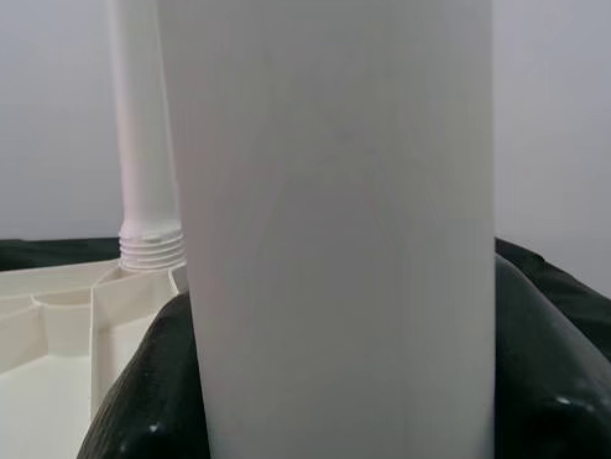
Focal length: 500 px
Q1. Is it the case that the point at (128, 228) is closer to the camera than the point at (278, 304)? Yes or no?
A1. no

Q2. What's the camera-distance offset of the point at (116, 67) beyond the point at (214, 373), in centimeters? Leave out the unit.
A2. 24.7

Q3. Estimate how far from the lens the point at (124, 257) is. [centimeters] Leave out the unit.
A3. 33.9

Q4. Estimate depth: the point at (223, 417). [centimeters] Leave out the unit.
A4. 5.8

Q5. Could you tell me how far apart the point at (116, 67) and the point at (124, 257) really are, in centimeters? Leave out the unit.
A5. 12.4

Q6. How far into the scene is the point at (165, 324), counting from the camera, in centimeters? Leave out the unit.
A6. 6.9

